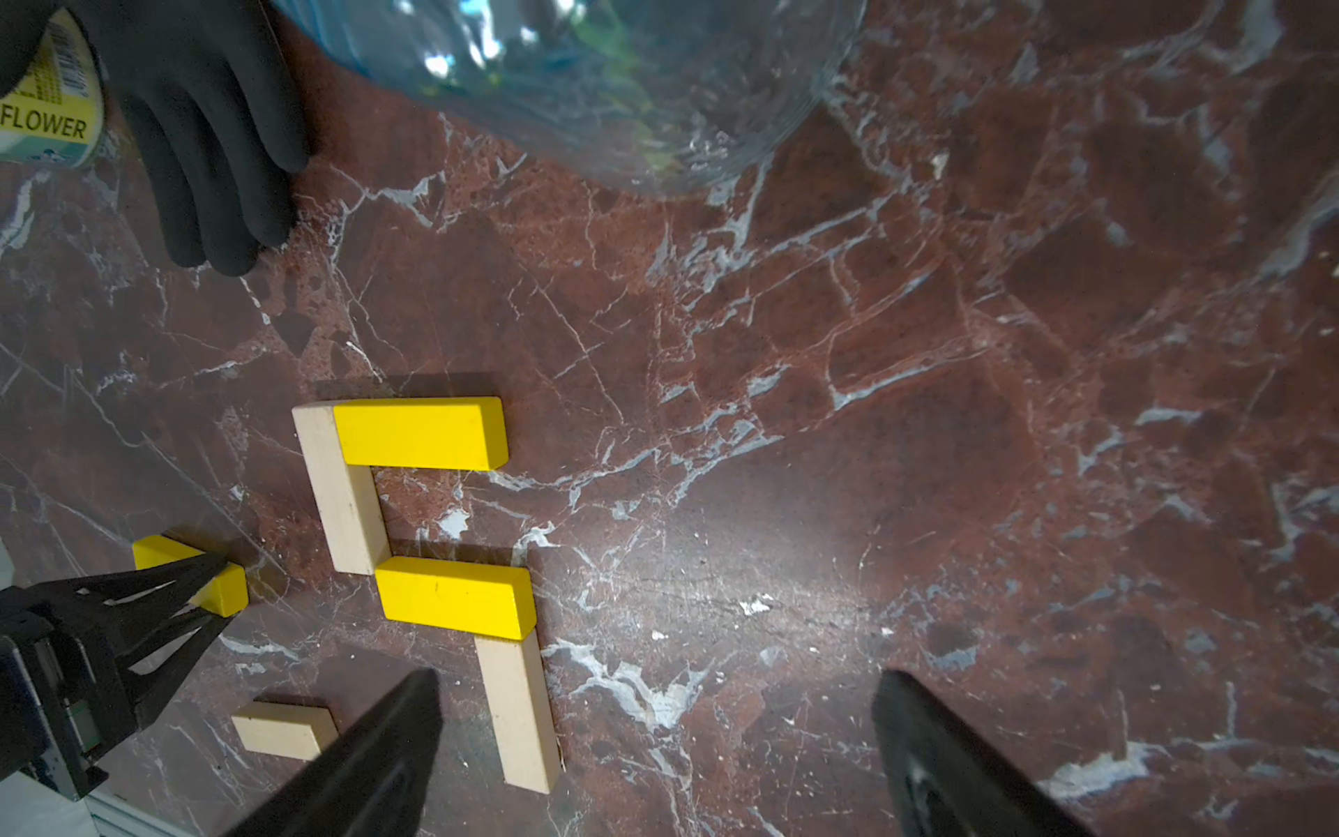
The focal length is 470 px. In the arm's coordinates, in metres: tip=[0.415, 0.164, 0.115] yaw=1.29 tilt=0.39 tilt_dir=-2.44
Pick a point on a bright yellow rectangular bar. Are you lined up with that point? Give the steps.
Bright yellow rectangular bar: at (220, 597)
Going straight down, the gripper lands at: (743, 487)
Error right in the image ≈ -0.340 m
Error up in the image ≈ -0.116 m
Image right, in the arm's axes = (cos(yaw), sin(yaw)) = (cos(1.29), sin(1.29)) = (0.277, 0.961)
Image up, in the arm's axes = (-sin(yaw), cos(yaw)) = (-0.961, 0.277)
Move = error right * image right + error up * image up = -0.340 * (0.277, 0.961) + (-0.116) * (-0.961, 0.277) = (0.017, -0.359) m
New position = tip + move = (0.415, 0.164) + (0.017, -0.359) = (0.432, -0.195) m
Distance to move = sqrt(0.017^2 + (-0.359)^2) = 0.359 m
Lined up (within 0.02 m)? 0.359 >= 0.02, so no
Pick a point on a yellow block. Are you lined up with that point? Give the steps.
Yellow block: at (392, 431)
Going straight down, the gripper lands at: (743, 487)
Error right in the image ≈ -0.166 m
Error up in the image ≈ 0.010 m
Image right, in the arm's axes = (cos(yaw), sin(yaw)) = (cos(1.29), sin(1.29)) = (0.277, 0.961)
Image up, in the arm's axes = (-sin(yaw), cos(yaw)) = (-0.961, 0.277)
Move = error right * image right + error up * image up = -0.166 * (0.277, 0.961) + 0.010 * (-0.961, 0.277) = (-0.056, -0.157) m
New position = tip + move = (0.415, 0.164) + (-0.056, -0.157) = (0.359, 0.007) m
Distance to move = sqrt((-0.056)^2 + (-0.157)^2) = 0.167 m
Lined up (within 0.02 m)? 0.167 >= 0.02, so no
